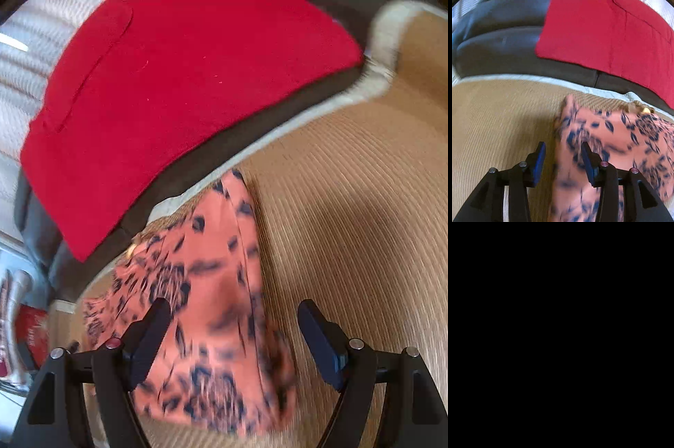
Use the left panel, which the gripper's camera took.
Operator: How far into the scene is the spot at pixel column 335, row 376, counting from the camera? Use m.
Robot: Approx. 0.058 m
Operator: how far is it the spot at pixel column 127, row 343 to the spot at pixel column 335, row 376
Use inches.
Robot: Approx. 3.4 in
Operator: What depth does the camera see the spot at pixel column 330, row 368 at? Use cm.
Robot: Approx. 6.2 cm
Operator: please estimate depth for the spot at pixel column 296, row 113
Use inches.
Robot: Approx. 13.2 in
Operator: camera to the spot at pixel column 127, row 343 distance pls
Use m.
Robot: Approx. 0.071 m
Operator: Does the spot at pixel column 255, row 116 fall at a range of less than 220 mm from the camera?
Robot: No
